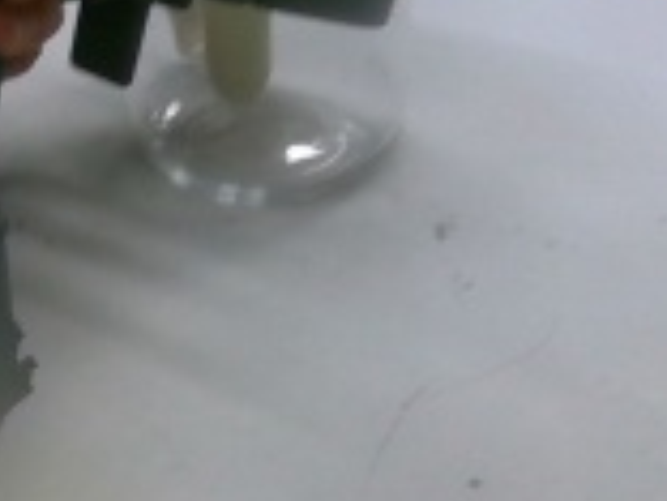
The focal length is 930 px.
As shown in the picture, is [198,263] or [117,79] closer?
[117,79]

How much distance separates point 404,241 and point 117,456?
0.10m

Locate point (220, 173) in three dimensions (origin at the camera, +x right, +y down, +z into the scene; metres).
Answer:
(-0.034, -0.023, 0.277)

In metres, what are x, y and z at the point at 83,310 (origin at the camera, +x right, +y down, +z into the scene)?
(-0.062, 0.014, 0.231)

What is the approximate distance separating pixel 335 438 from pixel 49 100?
183 mm

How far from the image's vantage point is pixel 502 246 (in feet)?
0.83

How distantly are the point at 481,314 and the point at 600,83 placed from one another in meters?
0.14

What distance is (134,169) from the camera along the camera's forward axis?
28.4cm

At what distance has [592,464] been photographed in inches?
7.56

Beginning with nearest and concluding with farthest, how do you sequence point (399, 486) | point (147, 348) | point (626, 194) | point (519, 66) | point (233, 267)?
point (399, 486), point (147, 348), point (233, 267), point (626, 194), point (519, 66)

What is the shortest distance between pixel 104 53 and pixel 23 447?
0.305ft

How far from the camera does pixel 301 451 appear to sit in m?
0.19

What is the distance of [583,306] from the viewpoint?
9.15 inches

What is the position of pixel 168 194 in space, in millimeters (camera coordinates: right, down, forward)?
(-48, -17, 272)

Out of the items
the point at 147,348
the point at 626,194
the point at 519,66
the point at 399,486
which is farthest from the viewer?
the point at 519,66

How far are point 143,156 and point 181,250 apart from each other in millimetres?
53

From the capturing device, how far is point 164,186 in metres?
0.28

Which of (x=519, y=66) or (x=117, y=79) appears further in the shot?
(x=519, y=66)

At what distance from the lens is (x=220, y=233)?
256mm

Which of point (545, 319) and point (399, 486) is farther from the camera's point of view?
point (545, 319)

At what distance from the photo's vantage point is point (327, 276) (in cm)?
24.2

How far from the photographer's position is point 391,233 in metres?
0.26

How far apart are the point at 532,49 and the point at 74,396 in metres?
0.23
